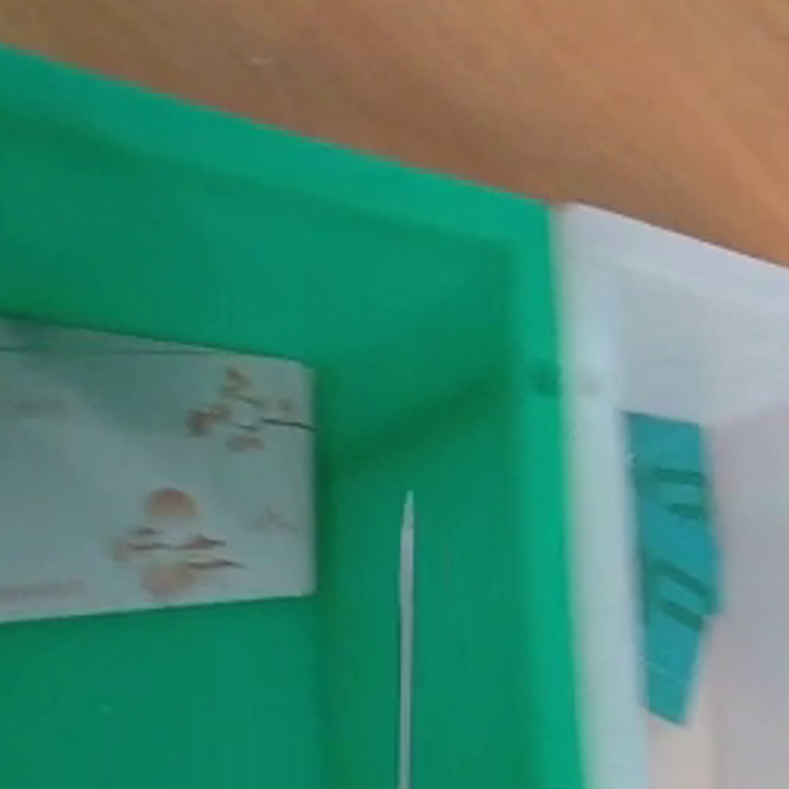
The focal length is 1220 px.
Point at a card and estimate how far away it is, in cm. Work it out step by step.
Position in the image: (113, 473)
Edge pixels: (119, 337), (119, 610)
Size in the image = 610 - 337 = 273 px
Real size ≈ 5.8 cm
Depth = focal length · real size / size in the image = 1220 · 5.8 / 273 = 25.9 cm
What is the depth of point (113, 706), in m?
0.245
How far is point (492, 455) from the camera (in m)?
0.222
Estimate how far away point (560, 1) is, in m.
0.351
